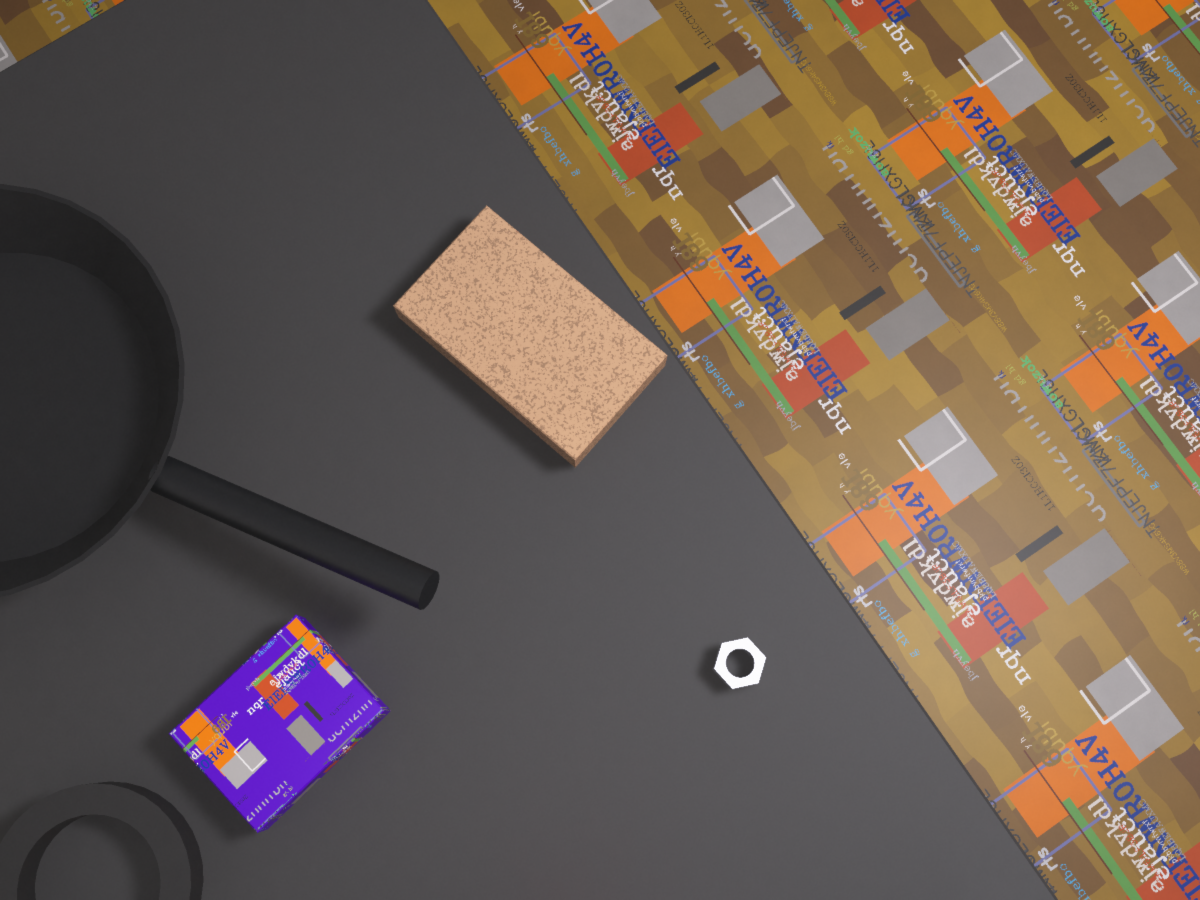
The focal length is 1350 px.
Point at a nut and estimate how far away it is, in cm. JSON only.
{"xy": [753, 655], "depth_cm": 75.8}
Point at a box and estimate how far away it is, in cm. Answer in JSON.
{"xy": [279, 723], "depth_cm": 73.6}
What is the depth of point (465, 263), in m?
0.789
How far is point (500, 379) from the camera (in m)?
0.776
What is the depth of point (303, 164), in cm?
82.7
